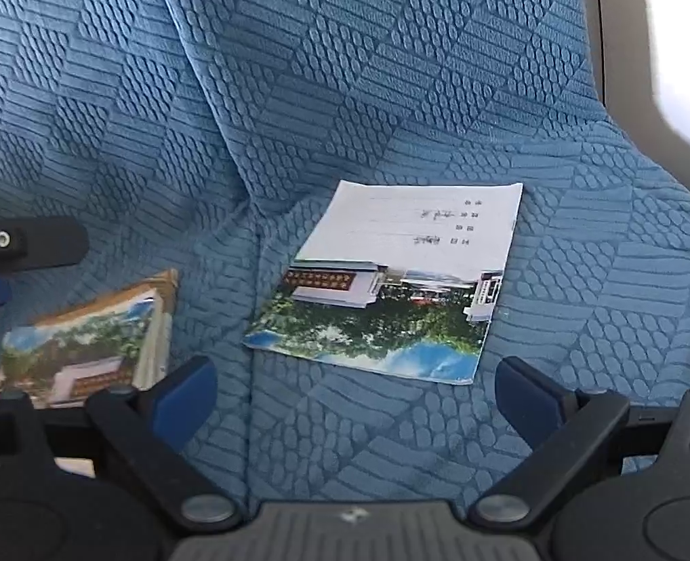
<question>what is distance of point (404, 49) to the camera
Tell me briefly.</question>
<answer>I'd say 39.8cm.</answer>
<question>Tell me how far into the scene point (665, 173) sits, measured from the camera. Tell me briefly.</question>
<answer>I'd say 34.7cm.</answer>
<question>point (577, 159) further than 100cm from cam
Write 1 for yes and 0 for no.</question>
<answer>0</answer>
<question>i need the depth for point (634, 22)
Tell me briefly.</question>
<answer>Its depth is about 42.4cm.</answer>
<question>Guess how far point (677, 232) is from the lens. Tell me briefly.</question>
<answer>I'd estimate 30.3cm.</answer>
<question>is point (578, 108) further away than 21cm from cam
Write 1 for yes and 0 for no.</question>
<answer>1</answer>
